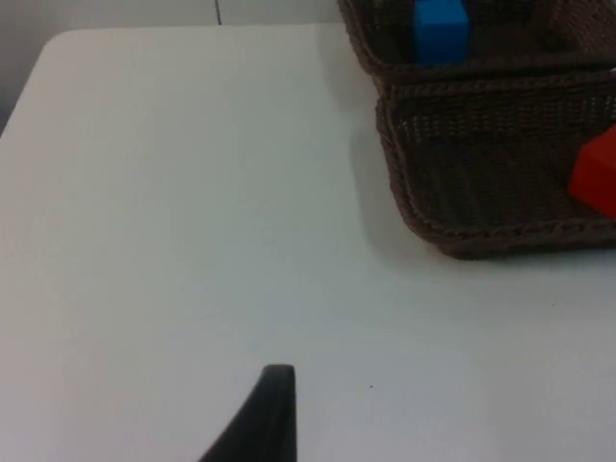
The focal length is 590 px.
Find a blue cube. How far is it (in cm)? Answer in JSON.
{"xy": [441, 28], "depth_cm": 61.5}
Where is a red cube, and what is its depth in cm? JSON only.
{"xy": [593, 178], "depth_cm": 50.1}
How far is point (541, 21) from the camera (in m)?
0.710
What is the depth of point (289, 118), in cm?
63.0
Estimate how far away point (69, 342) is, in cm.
45.6
